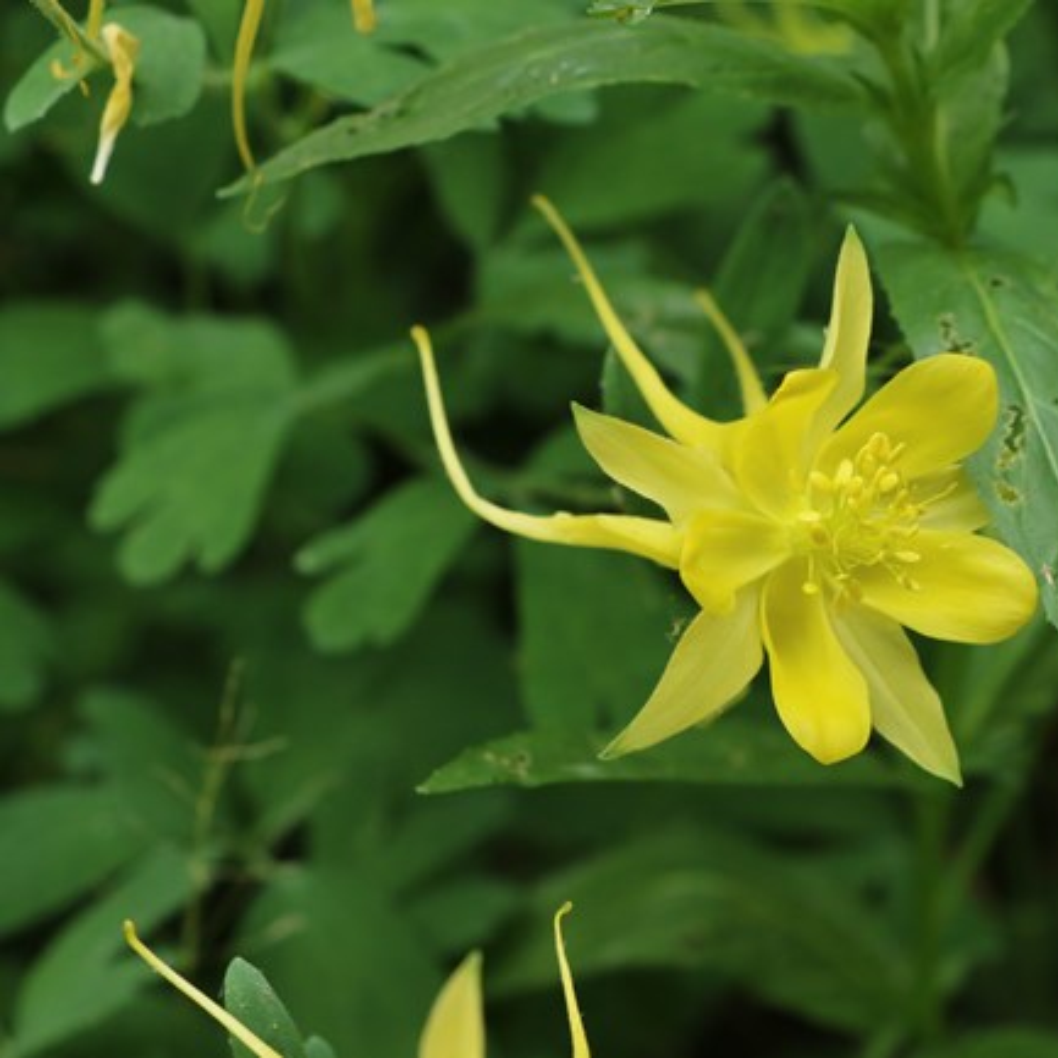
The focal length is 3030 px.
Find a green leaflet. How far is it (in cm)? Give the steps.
Location: (560, 72)
Endpoints: (228, 189), (844, 76)
Size in the image = sqrt((844 - 228)^2 + (189 - 76)^2) = 626 px
True size ≈ 7.4 cm
Distance = focal length * true size / size in the image = 3030 * 7.4 / 626 = 35.8 cm
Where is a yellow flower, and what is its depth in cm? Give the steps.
Location: (800, 531)
Endpoints: (414, 331), (1000, 638)
Size in the image = sqrt((1000 - 414)^2 + (638 - 331)^2) = 662 px
True size ≈ 7.5 cm
Distance = focal length * true size / size in the image = 3030 * 7.5 / 662 = 34.3 cm
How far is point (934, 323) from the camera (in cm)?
35.4
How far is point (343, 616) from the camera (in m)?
0.436
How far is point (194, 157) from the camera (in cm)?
48.0
